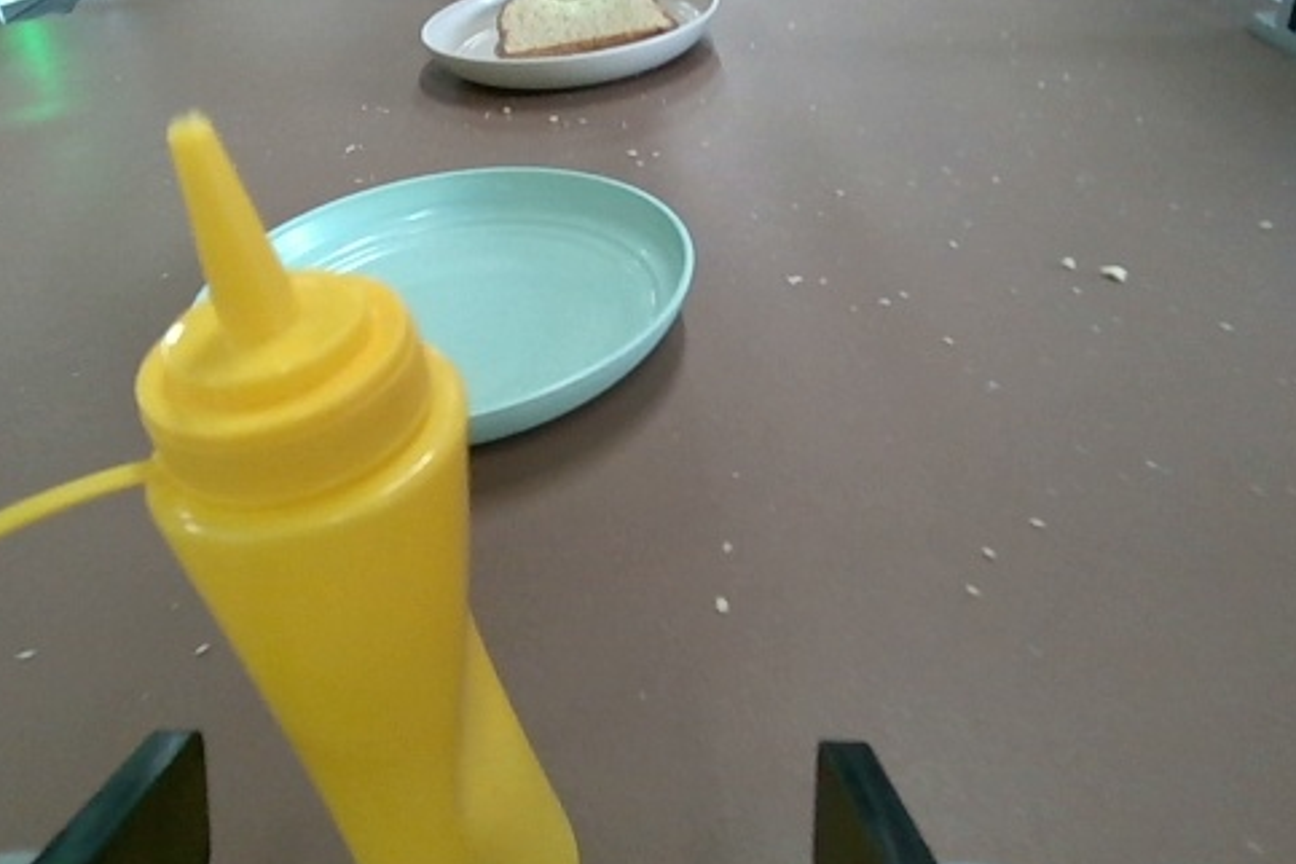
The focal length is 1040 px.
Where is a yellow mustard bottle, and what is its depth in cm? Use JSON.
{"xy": [304, 419], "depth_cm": 12.8}
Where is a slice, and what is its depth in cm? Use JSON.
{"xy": [586, 14], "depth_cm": 69.3}
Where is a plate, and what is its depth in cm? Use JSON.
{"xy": [543, 277], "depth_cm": 43.9}
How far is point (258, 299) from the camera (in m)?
0.131
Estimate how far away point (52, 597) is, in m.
0.322
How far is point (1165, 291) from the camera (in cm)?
38.9
